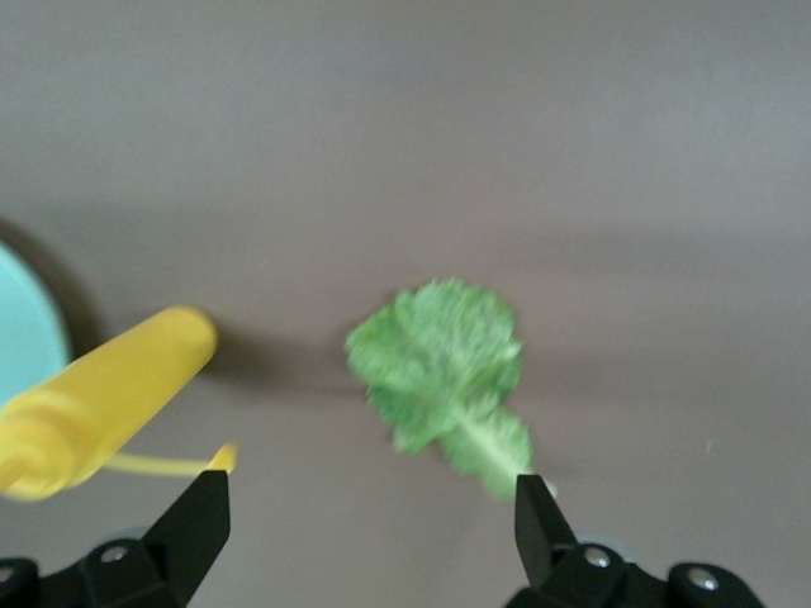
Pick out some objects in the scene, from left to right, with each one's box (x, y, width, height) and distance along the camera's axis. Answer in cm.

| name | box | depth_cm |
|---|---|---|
| light blue plate | [0, 242, 70, 166] | 34.3 |
| yellow squeeze bottle | [0, 307, 217, 193] | 20.5 |
| green lettuce leaf | [346, 279, 186, 221] | 32.6 |

